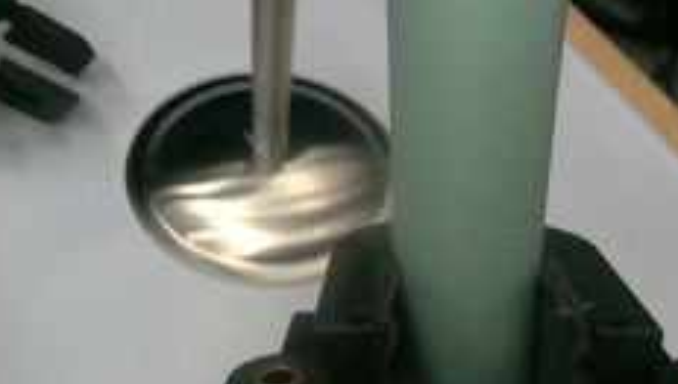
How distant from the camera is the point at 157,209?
0.330 meters

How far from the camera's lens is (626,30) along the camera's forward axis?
5.151ft

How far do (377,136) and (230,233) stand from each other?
108 mm

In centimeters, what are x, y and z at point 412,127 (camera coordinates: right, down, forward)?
(1.0, -0.8, 8.5)

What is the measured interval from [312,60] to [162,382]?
0.227 metres

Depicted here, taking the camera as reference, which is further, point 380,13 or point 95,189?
point 380,13

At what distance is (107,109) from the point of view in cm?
37.2

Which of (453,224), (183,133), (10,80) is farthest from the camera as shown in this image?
(183,133)

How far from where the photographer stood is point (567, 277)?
84 millimetres

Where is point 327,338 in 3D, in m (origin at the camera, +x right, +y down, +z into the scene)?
(-0.001, 0.017, 0.074)

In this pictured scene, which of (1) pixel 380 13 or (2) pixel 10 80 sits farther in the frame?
(1) pixel 380 13

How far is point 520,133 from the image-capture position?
82mm

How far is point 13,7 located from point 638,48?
1545 mm

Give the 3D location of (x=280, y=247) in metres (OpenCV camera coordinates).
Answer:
(-0.029, 0.028, 0.323)

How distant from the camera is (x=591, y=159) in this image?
39.3cm

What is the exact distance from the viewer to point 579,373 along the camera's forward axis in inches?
2.82

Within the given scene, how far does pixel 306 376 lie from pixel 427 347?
2.5 centimetres

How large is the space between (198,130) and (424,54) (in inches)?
11.69

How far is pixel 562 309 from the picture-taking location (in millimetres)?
79

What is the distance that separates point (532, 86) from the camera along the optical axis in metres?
0.081

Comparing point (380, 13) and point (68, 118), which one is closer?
point (68, 118)

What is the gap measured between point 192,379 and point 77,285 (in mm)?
72

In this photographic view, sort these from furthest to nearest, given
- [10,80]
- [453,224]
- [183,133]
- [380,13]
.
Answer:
[380,13] > [183,133] > [10,80] > [453,224]
